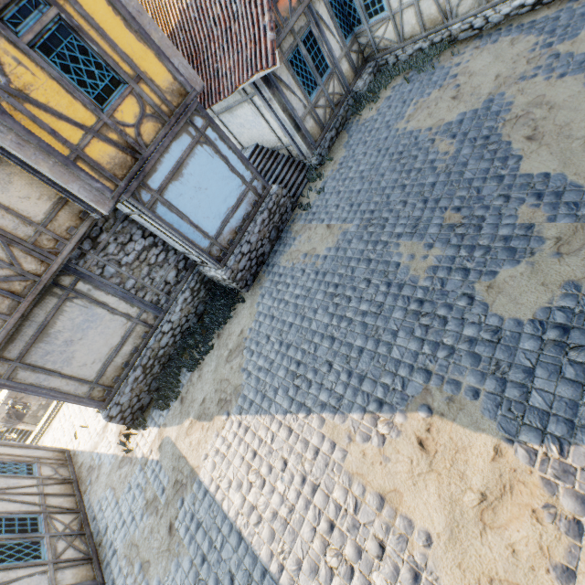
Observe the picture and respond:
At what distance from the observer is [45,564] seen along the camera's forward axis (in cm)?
631

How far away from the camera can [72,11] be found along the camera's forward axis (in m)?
5.44

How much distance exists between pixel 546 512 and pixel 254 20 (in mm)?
10426

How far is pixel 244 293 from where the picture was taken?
29.2 ft

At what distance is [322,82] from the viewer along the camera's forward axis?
9547 mm

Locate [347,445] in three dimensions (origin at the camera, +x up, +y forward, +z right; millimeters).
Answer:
(-2611, 4988, 943)

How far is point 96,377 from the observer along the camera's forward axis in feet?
26.3

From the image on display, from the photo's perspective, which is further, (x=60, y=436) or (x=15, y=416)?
(x=15, y=416)

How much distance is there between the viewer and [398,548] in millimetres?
3957

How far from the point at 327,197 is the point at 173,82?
15.7ft

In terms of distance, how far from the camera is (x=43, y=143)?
543 cm

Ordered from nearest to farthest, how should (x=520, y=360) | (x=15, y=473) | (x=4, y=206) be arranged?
1. (x=520, y=360)
2. (x=4, y=206)
3. (x=15, y=473)

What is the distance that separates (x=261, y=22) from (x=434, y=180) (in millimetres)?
5412

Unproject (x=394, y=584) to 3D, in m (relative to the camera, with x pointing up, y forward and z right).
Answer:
(-3.80, 3.81, 1.33)

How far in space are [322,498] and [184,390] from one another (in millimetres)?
5017

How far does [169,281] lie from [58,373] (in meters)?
3.59

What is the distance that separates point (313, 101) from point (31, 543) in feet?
45.3

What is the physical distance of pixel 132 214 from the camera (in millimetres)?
7449

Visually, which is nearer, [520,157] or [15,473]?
[520,157]

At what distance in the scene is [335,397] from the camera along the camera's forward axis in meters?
5.55

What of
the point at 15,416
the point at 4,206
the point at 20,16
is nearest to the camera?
the point at 20,16

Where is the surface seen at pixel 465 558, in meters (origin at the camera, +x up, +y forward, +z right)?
(-3.23, 3.55, 2.10)

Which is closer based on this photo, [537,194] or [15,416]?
[537,194]
